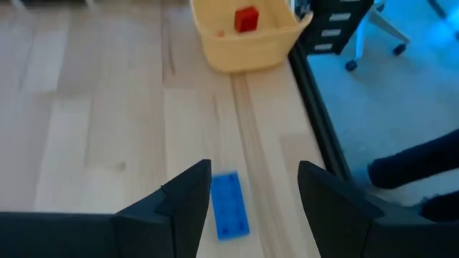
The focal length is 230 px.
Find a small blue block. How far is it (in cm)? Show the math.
Location: (230, 214)
Opposite edges: (221, 174), (234, 237)
Size in the image = sqrt((234 - 221)**2 + (237 - 174)**2) = 64 px
True size ~ 6.4 cm
Distance = focal length * true size / size in the image = 230 * 6.4 / 64 = 23.0 cm
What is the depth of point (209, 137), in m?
0.29
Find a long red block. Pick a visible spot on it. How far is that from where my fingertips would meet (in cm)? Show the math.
Where the fingertips would meet: at (253, 172), depth ~ 11.0 cm
Long red block: at (246, 17), depth ~ 35.1 cm
Ahead = object depth - fingertip depth = 35.1 - 11.0 = 24.1 cm
Right of the fingertips ~ 1.2 cm
Down from the fingertips ~ -19.2 cm
Straight-line distance = sqrt(ahead**2 + right**2 + down**2) = sqrt(24.1**2 + 1.2**2 + (-19.2)**2) = 30.8 cm
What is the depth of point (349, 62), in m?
1.38
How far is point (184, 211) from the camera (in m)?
0.07
